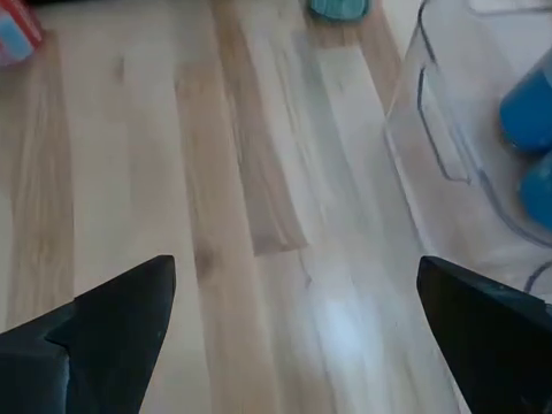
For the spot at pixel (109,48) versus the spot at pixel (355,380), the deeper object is the spot at pixel (109,48).
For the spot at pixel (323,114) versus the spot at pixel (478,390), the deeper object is the spot at pixel (323,114).
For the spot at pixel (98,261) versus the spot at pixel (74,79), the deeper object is the spot at pixel (74,79).
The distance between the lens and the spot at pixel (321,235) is 28 cm.
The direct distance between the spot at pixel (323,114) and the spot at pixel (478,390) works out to 27 cm.
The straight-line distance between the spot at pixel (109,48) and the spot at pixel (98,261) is 21 cm.
